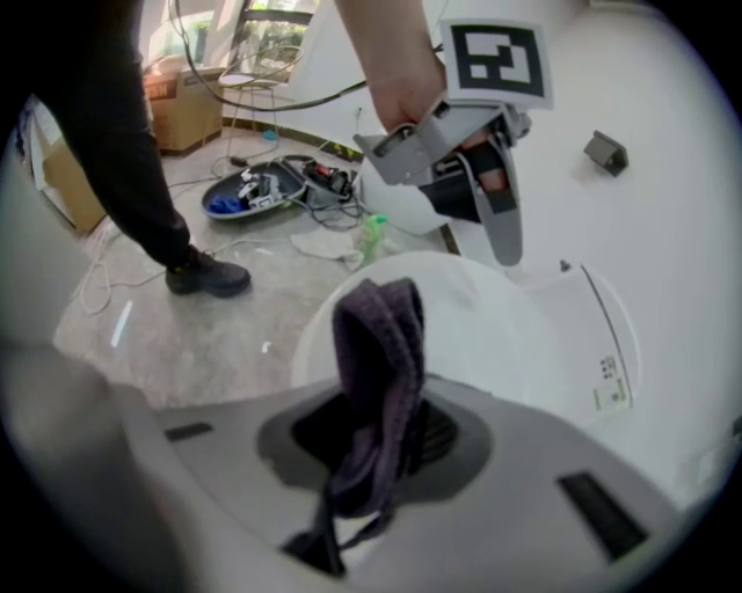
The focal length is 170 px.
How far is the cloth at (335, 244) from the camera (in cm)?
74.8
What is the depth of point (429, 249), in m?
1.077
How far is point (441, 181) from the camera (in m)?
0.157
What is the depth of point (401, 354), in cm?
6.6
